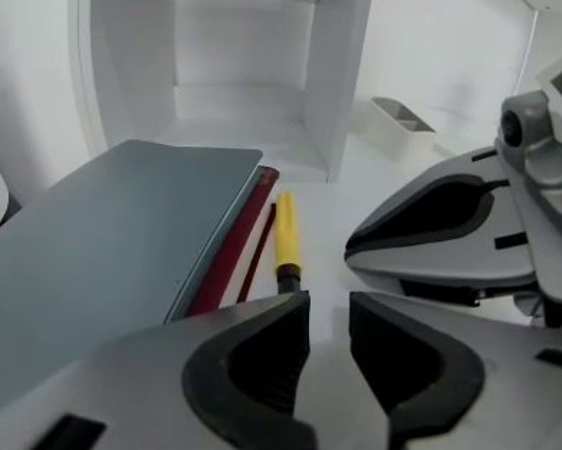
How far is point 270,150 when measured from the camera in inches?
11.79

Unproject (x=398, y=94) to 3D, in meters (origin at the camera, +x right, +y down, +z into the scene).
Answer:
(0.265, -0.302, 0.391)

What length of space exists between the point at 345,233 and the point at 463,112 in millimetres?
589

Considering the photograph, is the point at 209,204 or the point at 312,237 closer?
the point at 209,204

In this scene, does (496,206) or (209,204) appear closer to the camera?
(496,206)

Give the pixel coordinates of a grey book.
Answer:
[89, 249]

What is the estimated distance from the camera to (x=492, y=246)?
6.2 centimetres

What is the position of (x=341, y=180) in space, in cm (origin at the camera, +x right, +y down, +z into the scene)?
(7.7, -5.7, 26.7)

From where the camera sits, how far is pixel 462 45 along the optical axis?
0.294 meters

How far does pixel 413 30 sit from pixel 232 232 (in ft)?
1.766

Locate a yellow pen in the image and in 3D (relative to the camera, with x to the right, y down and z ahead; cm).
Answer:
(286, 235), at (0.4, 0.8, 16.7)

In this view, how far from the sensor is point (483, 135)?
44.6 centimetres

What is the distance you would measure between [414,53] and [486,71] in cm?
27.1

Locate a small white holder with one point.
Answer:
[398, 120]

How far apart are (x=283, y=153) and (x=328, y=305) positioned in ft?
0.715

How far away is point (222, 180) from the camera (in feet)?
0.467

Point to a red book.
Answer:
(240, 235)

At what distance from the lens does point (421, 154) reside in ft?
1.012

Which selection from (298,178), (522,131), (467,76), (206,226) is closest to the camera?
(522,131)

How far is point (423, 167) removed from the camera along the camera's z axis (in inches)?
12.22

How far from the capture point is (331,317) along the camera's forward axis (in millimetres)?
139
